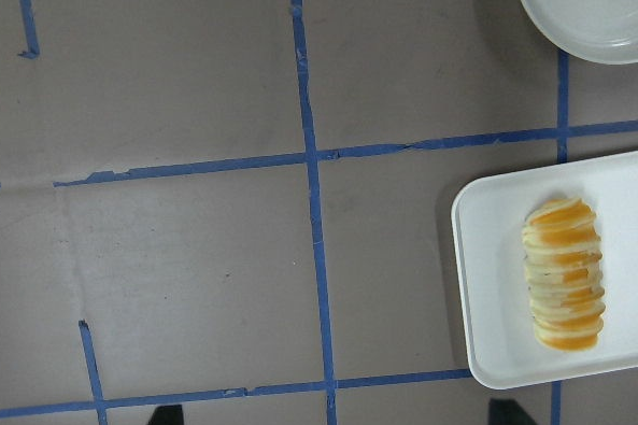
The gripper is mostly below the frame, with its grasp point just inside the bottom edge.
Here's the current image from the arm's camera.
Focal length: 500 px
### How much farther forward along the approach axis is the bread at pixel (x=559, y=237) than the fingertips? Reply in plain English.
The forward offset of the bread at pixel (x=559, y=237) from the gripper's fingertips along the gripper's axis is 29.4 centimeters.

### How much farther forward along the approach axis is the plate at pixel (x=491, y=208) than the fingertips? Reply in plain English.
The forward offset of the plate at pixel (x=491, y=208) from the gripper's fingertips along the gripper's axis is 32.7 centimeters.

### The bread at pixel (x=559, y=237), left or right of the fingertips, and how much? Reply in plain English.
Taken left-right from the claw, the bread at pixel (x=559, y=237) is located 22.4 centimeters to the right.

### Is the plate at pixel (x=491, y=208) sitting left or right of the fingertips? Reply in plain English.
Aligning the TCP with the plate at pixel (x=491, y=208) requires a shift to the right.

